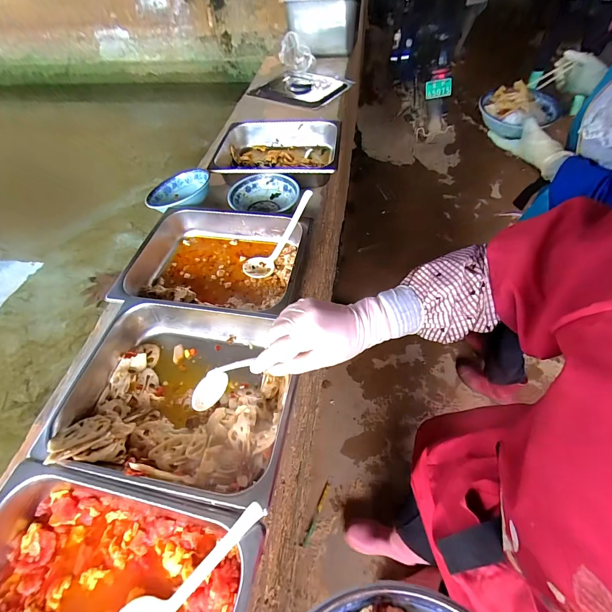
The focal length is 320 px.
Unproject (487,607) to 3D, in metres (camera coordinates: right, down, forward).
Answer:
(0.170, 0.284, 0.305)

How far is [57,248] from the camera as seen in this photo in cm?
153.5

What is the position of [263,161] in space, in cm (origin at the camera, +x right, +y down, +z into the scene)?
(-11.7, -39.7, 89.1)

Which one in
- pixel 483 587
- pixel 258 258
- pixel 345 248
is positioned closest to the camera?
pixel 483 587

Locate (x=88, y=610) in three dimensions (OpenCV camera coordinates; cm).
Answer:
(-24.1, 33.7, 36.0)

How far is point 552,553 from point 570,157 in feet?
2.298

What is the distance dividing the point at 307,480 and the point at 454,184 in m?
2.357

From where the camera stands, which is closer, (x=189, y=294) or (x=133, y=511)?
(x=133, y=511)

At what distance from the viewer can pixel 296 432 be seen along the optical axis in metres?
0.761

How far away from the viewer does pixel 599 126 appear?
22.03 inches

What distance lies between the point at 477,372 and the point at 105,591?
1446 millimetres

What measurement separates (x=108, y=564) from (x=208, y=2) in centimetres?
289.3

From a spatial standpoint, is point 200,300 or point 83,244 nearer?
point 200,300

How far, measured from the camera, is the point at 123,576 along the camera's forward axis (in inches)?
14.77

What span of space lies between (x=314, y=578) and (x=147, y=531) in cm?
91.5

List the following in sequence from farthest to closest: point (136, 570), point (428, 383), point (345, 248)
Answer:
point (345, 248) → point (428, 383) → point (136, 570)

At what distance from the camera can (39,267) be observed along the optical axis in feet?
4.849

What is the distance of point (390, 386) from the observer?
1.485 meters

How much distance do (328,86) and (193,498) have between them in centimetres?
145.1

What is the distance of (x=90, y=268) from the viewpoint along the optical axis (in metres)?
1.510

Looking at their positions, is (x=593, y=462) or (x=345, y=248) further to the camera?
(x=345, y=248)

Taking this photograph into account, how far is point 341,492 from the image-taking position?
119.1 cm

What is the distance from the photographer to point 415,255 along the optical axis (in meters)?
2.074
